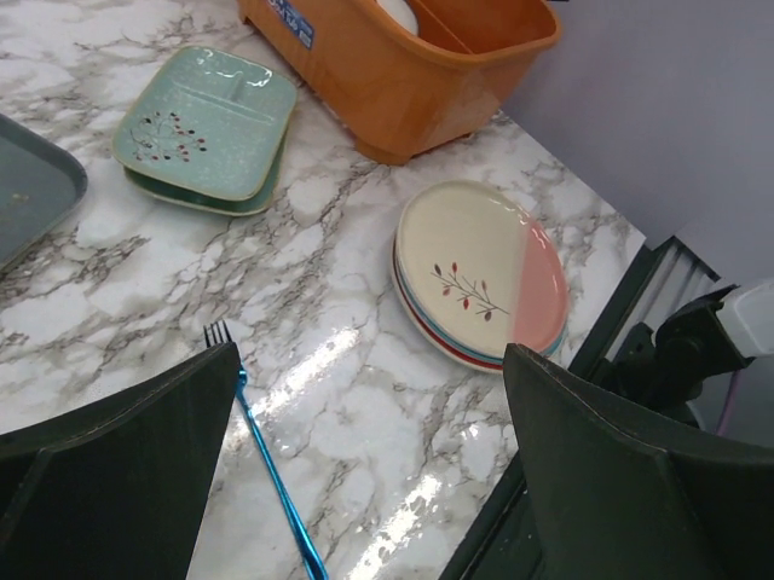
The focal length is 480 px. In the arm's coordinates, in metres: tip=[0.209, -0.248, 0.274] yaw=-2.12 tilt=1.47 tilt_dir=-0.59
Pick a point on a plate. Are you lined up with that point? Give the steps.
Plate: at (202, 132)
Spot straight below the gripper: (260, 502)
Offset right in the image: about -0.111 m
Offset up in the image: about 0.333 m
Image right, in the arm's axes = (cos(yaw), sin(yaw)) = (cos(-2.12), sin(-2.12)) = (-0.522, -0.853)
Image up, in the arm's axes = (-sin(yaw), cos(yaw)) = (0.853, -0.522)
Move = offset right * image right + offset up * image up = -0.111 * (-0.522, -0.853) + 0.333 * (0.853, -0.522) = (0.342, -0.079) m
New position = tip + move = (0.209, -0.248) + (0.342, -0.079) = (0.551, -0.327) m
Length of the move = sqrt(0.342^2 + (-0.079)^2) = 0.351 m
Lined up (within 0.02 m)? 0.351 >= 0.02, so no
